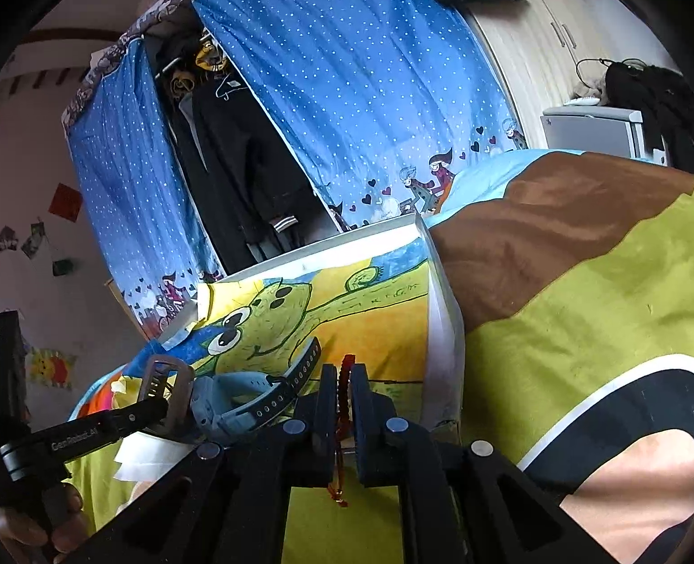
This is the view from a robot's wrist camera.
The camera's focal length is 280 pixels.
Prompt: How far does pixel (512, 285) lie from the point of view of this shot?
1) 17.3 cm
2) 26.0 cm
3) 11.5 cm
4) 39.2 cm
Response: 1

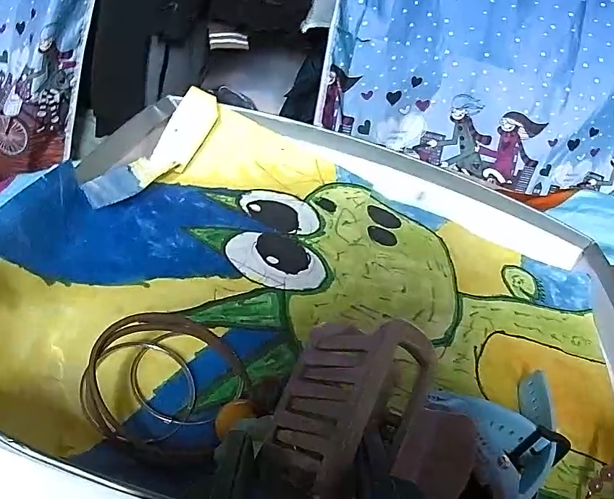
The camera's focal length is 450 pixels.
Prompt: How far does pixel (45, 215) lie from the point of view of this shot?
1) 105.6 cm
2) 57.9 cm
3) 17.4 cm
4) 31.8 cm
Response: 3

